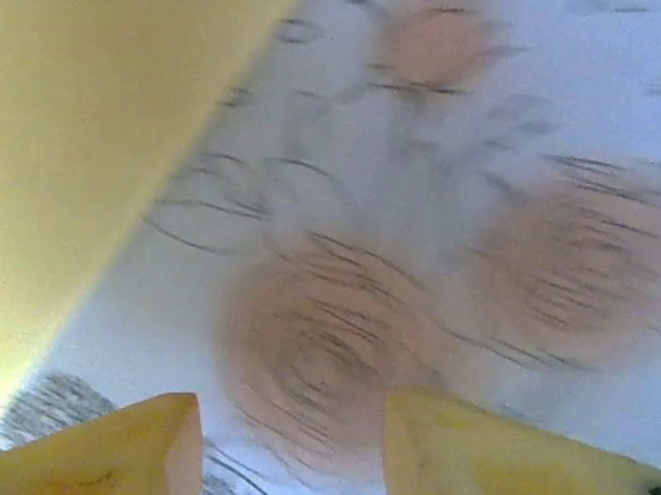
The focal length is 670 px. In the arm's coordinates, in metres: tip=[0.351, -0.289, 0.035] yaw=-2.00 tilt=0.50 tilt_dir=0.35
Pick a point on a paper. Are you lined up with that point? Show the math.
Paper: pixel (509, 176)
Going straight down, the gripper lands at: (328, 376)
Error right in the image ≈ 0.028 m
Error up in the image ≈ 0.034 m
Image right, in the arm's axes = (cos(yaw), sin(yaw)) = (cos(-2.00), sin(-2.00)) = (-0.416, -0.909)
Image up, in the arm's axes = (-sin(yaw), cos(yaw)) = (0.909, -0.416)
Move = error right · image right + error up · image up = 0.028 · (-0.416, -0.909) + 0.034 · (0.909, -0.416) = (0.019, -0.040) m
New position = tip + move = (0.351, -0.289) + (0.019, -0.040) = (0.370, -0.329) m
Length of the move = √(0.019² + (-0.040)²) = 0.044 m
Lined up (within 0.02 m)? 0.044 ≥ 0.02, so no
